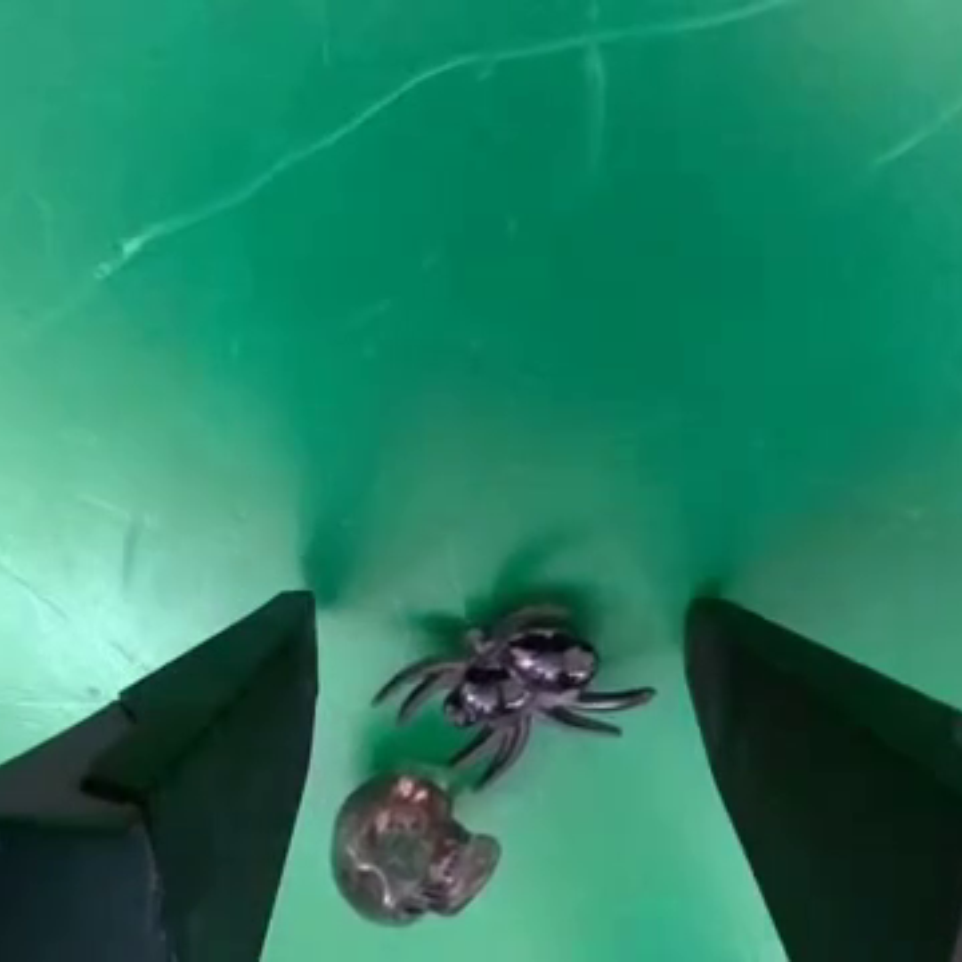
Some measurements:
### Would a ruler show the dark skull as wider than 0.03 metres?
nope

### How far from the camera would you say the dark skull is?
0.108 metres

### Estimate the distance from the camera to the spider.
0.105 metres

